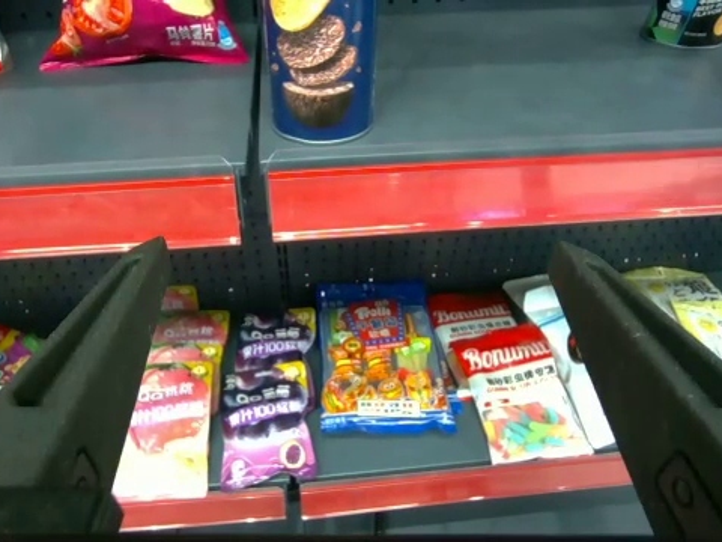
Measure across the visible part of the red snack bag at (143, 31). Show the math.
Actual size ≈ 13.8 cm
Opposite edges: (61, 35), (232, 28)
Size in the image = sqrt((232 - 61)^2 + (35 - 28)^2) = 171 px
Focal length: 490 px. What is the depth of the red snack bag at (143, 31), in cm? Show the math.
Depth = focal length * actual size / size in the image = 490 * 13.8 / 171 = 39.5 cm
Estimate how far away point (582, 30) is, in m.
0.460
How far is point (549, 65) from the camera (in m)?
0.383
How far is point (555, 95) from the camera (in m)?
0.334
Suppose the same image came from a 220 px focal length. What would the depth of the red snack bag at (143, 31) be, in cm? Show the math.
Depth = focal length * actual size / size in the image = 220 * 13.8 / 171 = 17.8 cm
